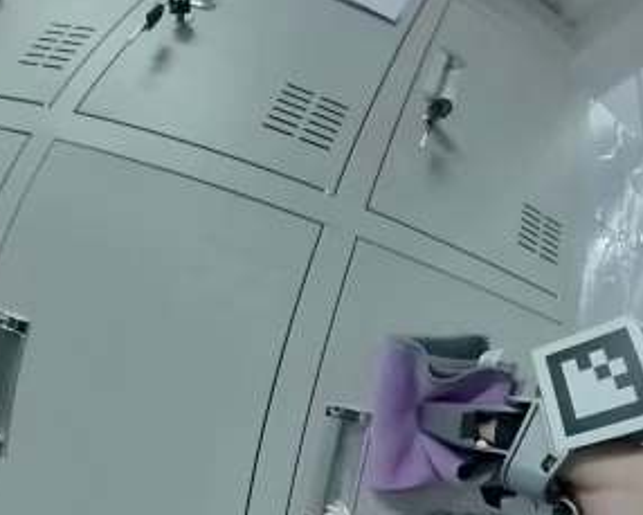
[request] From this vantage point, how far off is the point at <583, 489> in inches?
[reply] 4.7
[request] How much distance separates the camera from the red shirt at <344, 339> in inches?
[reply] Not in view
